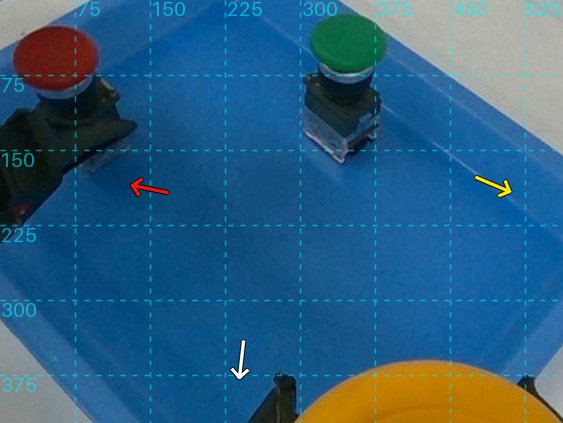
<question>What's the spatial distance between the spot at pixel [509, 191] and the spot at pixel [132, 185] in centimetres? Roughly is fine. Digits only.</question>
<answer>21</answer>
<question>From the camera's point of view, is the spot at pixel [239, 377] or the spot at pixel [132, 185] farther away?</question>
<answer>spot at pixel [132, 185]</answer>
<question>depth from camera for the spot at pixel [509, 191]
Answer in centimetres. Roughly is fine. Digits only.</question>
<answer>36</answer>
